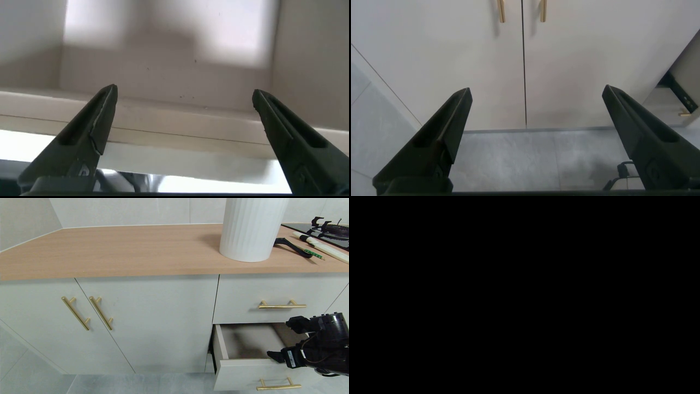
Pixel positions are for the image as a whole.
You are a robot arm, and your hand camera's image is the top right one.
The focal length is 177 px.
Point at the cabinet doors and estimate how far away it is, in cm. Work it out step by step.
Pixel: (569, 64)
Opposite edges: (525, 64), (671, 64)
Size in pixels = 671 − 525 = 146 px
Real size ≈ 39.1 cm
Distance from the camera = focal length × real size / size in pixels = 177 × 39.1 / 146 = 47.4 cm
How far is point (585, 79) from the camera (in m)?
0.493
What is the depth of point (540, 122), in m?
0.643
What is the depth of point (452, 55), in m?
0.417
